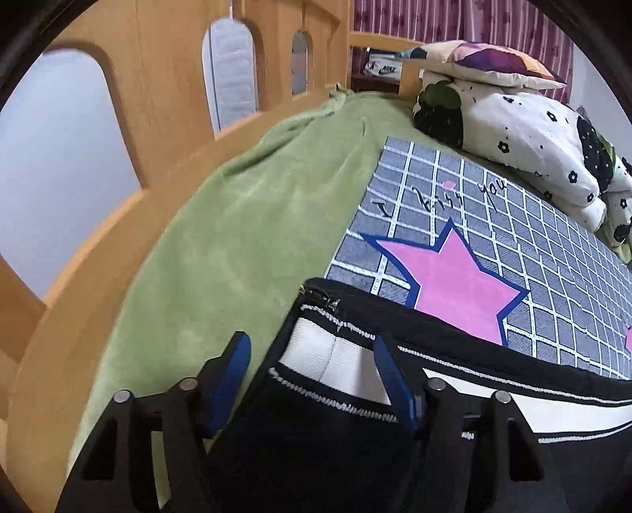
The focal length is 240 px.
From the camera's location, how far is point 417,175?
29.3cm

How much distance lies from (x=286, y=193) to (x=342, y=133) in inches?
8.46

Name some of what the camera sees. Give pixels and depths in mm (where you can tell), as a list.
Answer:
- wooden bed rail (166, 79)
- purple pillow (490, 66)
- short zipper (322, 299): 131 mm
- green blanket (236, 205): 236 mm
- black pants (355, 434): 101 mm

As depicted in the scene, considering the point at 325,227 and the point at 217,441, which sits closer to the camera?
the point at 217,441

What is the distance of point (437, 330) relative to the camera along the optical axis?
13.3 centimetres

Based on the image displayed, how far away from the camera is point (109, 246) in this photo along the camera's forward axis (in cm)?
14.5

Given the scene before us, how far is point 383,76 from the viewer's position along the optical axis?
3.501 feet

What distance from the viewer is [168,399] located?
6.1 centimetres

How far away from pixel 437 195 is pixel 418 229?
0.088 metres

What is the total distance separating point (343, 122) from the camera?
435mm

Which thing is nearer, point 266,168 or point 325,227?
point 325,227

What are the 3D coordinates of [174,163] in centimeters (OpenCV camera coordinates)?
(-13.5, -10.8, 19.4)

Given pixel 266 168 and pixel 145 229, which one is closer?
pixel 145 229

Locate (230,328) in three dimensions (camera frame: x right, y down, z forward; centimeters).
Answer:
(-5.7, 3.8, 16.0)

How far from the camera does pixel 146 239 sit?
0.182 metres

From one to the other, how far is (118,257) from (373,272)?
21.3cm

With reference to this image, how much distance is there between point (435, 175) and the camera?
0.292 m

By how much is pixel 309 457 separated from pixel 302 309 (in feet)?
0.259
